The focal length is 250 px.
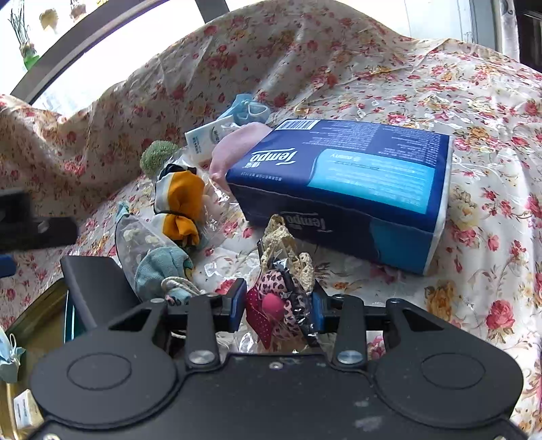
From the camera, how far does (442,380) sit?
4.1 cm

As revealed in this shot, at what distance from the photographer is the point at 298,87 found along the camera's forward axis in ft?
1.30

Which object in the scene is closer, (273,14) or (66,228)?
(66,228)

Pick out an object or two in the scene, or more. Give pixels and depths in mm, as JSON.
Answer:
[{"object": "leopard-print pouch", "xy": [284, 294], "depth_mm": 111}, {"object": "blue tissue pack", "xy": [342, 190], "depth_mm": 143}]

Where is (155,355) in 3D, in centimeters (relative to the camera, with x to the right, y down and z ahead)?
(-3.1, 3.4, 5.2)

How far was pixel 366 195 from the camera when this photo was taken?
135 millimetres

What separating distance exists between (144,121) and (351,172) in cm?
41.4

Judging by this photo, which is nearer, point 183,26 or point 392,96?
point 392,96

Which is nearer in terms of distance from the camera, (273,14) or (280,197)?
(280,197)

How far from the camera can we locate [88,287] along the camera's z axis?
16.8cm

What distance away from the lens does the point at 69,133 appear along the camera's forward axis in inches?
14.42

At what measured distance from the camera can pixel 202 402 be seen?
0.134ft

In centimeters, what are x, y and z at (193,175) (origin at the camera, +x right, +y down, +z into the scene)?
(-8.2, -4.6, 23.3)

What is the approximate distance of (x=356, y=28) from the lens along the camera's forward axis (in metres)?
0.39

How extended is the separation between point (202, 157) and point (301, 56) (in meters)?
0.26

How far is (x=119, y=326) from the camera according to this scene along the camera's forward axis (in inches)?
2.67

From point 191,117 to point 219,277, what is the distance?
1.091 feet

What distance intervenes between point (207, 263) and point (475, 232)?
0.23 meters
